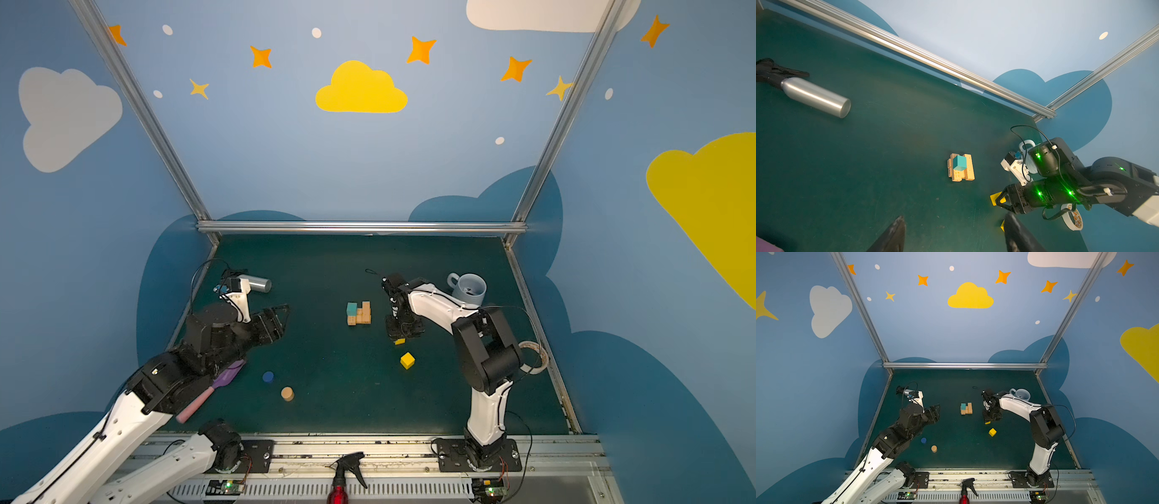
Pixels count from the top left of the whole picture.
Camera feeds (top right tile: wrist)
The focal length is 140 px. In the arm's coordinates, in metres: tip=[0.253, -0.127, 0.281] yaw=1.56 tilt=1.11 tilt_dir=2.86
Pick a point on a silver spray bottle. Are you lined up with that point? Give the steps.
Silver spray bottle: at (815, 97)
Going straight down, the gripper lands at: (891, 233)
Gap right in the picture ~ -0.208 m
Gap up in the picture ~ 0.225 m
Picture right, in the arm's axes = (cos(yaw), sin(yaw)) = (cos(1.56), sin(1.56)) = (0.011, 1.000)
Picture up, in the arm's axes = (-sin(yaw), cos(yaw)) = (-1.000, 0.011)
Move = gap right * picture right + gap up * picture up = -0.208 * (0.011, 1.000) + 0.225 * (-1.000, 0.011) = (-0.227, -0.206) m
Target = tip + move = (0.253, -0.127) + (-0.227, -0.206) = (0.026, -0.333) m
Distance to move = sqrt((-0.227)**2 + (-0.206)**2) = 0.307 m
Lined up (within 0.02 m)? 0.307 >= 0.02, so no
